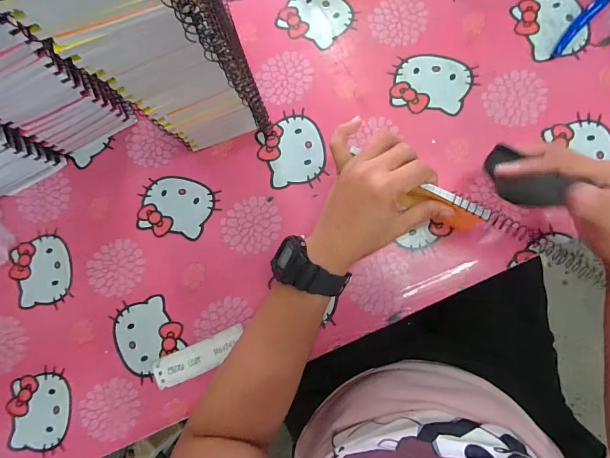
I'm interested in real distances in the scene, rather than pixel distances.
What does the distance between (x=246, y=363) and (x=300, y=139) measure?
24.3 cm

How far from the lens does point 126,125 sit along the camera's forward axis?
44.1 centimetres

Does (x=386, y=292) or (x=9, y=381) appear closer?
(x=386, y=292)

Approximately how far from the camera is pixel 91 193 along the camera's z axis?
1.448 ft

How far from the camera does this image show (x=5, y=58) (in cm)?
32.4

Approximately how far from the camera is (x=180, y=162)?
0.427 m

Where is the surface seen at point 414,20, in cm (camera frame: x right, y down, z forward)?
(12.8, -23.9, 40.7)

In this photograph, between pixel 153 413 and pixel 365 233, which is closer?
pixel 365 233

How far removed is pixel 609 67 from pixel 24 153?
0.636 m

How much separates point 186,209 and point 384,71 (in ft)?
0.900

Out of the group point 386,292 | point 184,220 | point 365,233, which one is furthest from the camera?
point 184,220

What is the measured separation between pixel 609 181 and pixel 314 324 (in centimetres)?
25.8

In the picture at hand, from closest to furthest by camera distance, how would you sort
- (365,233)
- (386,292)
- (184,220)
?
(365,233)
(386,292)
(184,220)

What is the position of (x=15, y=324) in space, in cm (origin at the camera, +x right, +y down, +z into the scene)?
(-33.1, 11.0, 43.4)

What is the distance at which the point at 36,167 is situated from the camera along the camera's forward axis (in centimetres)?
43.3

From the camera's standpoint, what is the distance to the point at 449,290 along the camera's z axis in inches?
14.31

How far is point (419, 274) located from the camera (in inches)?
14.55

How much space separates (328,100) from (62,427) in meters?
0.465

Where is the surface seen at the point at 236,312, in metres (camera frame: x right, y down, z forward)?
(-0.072, 0.091, 0.394)

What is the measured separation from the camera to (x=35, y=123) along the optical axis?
15.41 inches

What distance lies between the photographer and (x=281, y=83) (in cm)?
42.1

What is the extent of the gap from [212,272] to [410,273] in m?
0.217

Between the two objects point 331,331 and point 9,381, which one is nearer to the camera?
point 331,331
